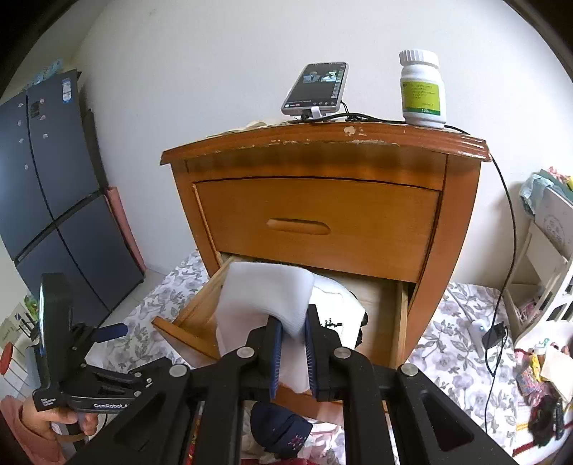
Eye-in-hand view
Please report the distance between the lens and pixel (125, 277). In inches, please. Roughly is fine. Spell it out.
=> Fifty-three inches.
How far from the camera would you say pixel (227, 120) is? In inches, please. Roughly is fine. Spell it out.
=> Twenty-six inches.
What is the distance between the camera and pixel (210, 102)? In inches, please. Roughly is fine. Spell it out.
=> Twenty-five inches.
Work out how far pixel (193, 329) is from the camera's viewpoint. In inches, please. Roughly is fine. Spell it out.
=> Fourteen inches.
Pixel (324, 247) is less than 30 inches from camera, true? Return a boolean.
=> True
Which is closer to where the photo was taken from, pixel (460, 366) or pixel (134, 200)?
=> Pixel (460, 366).
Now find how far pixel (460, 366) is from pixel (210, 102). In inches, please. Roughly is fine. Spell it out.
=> Forty-four inches.
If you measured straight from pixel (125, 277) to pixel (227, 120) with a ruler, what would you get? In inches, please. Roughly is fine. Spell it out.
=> Fifty-six inches.
